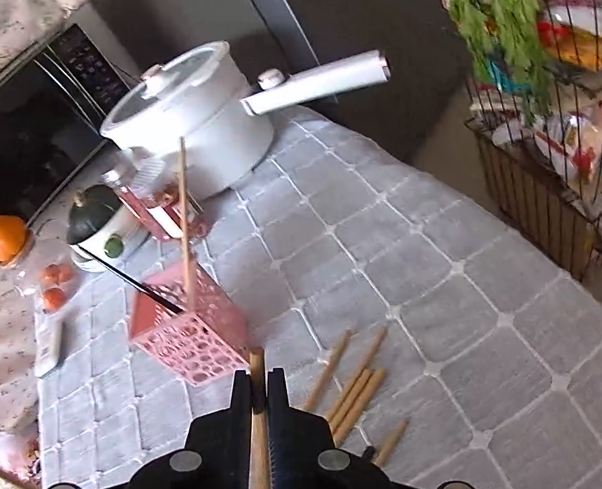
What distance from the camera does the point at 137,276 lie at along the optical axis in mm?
554

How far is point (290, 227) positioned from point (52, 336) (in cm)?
40.9

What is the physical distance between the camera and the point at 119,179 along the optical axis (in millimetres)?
497

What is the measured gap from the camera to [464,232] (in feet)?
1.197

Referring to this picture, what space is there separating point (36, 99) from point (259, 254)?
1.759ft

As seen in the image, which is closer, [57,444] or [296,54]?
[57,444]

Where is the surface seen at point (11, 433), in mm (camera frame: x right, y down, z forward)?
(-613, 391, 609)

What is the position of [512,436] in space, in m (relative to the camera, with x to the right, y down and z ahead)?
(0.151, 0.126, 0.224)

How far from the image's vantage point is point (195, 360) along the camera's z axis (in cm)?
35.2

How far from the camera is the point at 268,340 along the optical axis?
384 millimetres

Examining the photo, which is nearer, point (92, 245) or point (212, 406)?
point (212, 406)

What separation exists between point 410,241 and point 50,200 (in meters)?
0.657

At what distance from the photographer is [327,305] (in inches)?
15.03

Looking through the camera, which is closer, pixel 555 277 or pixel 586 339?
pixel 586 339

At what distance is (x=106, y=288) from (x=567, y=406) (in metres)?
0.614

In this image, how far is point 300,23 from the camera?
598 mm

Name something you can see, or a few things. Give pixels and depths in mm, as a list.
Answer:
- pink perforated basket [196,336]: 329 mm

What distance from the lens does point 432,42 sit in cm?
91.4
